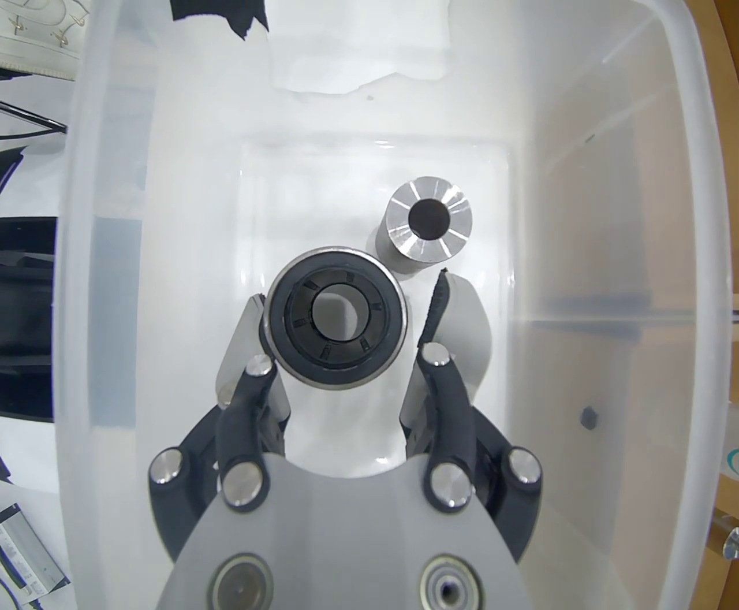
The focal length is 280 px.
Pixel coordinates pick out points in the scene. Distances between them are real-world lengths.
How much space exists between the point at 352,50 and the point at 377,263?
0.16 m

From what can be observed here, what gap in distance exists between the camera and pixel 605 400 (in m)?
0.11

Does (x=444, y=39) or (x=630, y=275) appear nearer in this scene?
(x=630, y=275)

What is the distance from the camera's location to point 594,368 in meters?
0.11

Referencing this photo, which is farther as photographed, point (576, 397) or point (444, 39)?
point (444, 39)

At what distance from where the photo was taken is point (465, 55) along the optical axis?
0.17 m

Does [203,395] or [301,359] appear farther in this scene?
[203,395]

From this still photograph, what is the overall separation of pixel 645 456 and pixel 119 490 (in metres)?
0.27

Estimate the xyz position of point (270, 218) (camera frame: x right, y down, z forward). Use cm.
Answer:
(-5.7, -4.6, 16.6)

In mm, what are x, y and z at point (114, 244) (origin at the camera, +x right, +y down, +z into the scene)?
(-151, -30, 160)

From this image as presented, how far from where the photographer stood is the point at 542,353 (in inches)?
5.76

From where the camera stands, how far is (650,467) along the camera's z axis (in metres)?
0.09

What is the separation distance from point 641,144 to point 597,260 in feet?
0.15

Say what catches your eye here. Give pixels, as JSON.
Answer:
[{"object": "clear bin", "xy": [681, 230]}]

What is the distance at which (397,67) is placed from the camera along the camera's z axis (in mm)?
171

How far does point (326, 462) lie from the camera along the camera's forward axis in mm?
164

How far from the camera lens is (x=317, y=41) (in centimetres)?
17.0

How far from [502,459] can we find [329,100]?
0.655 feet
